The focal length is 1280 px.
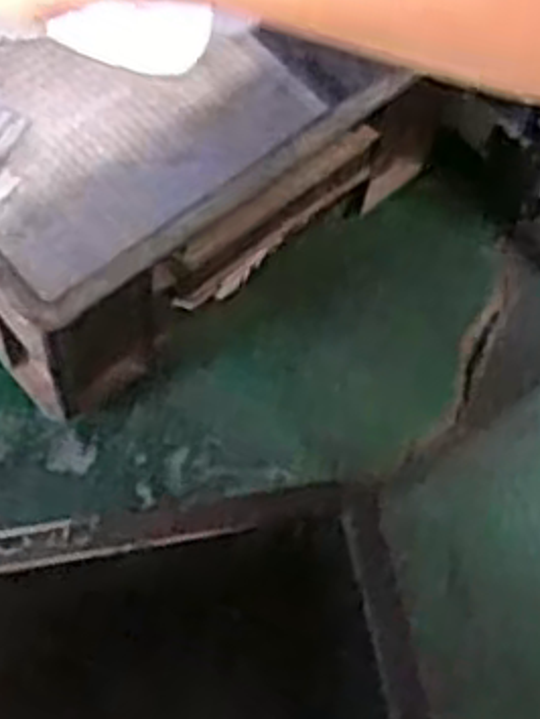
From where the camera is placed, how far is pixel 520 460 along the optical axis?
2.071 ft

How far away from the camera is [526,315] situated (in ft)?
2.18

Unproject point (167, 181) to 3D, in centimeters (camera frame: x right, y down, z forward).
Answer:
(-5.4, -9.3, 66.5)

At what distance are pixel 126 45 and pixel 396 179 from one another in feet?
0.76

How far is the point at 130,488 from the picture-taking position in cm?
60.4

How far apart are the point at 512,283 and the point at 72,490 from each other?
250 mm

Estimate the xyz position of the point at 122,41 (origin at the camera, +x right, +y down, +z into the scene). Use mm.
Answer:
(-55, -120, 474)

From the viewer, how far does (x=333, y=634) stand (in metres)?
0.53

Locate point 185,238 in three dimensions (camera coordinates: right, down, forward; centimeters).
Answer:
(-3.5, -5.0, 52.9)

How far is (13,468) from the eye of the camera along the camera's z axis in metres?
0.60

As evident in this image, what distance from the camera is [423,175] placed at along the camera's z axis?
0.67 meters

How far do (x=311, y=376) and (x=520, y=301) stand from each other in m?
0.12

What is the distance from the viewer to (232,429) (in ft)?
2.03

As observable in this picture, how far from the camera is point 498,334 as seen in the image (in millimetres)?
660

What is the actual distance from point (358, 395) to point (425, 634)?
0.390ft

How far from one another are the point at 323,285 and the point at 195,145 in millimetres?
101

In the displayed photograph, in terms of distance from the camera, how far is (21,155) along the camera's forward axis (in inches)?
26.32
